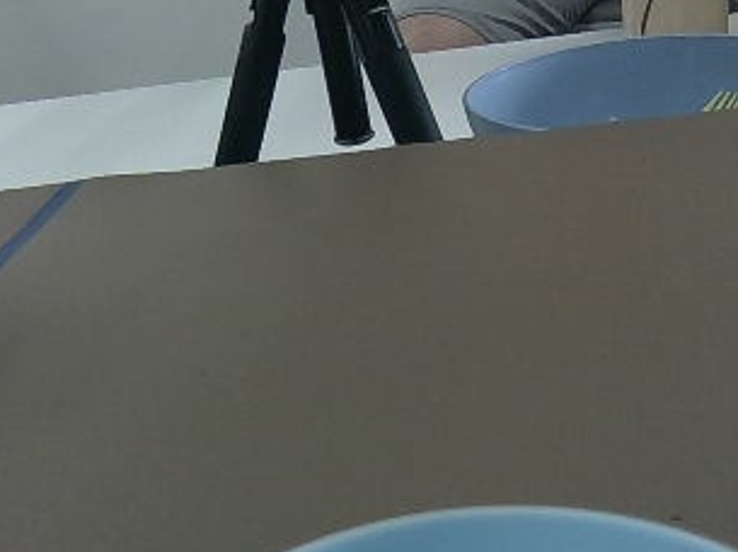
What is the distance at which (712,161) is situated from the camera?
18.59 inches

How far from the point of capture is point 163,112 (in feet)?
3.713

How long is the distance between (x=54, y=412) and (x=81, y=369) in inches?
1.15

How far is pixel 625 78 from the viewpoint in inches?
27.80

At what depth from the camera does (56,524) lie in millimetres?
295

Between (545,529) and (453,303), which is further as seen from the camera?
(453,303)

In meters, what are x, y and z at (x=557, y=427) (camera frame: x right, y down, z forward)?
(0.051, 0.041, 0.301)

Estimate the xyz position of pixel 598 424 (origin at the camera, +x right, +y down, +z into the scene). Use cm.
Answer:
(6.2, 4.0, 29.9)

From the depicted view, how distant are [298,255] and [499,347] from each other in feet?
0.398

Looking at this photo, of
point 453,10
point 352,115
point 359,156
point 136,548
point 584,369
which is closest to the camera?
point 136,548

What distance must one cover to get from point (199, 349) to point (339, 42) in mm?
274

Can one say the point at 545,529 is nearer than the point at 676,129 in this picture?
Yes

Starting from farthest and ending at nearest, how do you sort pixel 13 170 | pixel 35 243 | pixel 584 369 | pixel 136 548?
pixel 13 170, pixel 35 243, pixel 584 369, pixel 136 548

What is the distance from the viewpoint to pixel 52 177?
3.216 feet

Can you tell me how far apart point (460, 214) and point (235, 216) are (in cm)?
10.3

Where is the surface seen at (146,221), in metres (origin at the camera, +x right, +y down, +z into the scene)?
(-0.100, -0.024, 0.509)

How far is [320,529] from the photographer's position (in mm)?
275

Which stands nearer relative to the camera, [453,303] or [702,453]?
[702,453]

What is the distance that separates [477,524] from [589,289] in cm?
26.2

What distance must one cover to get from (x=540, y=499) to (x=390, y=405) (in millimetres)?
67

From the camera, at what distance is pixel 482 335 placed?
35.8 centimetres

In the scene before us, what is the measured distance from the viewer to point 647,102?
2.300 feet

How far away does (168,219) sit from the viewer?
20.01 inches
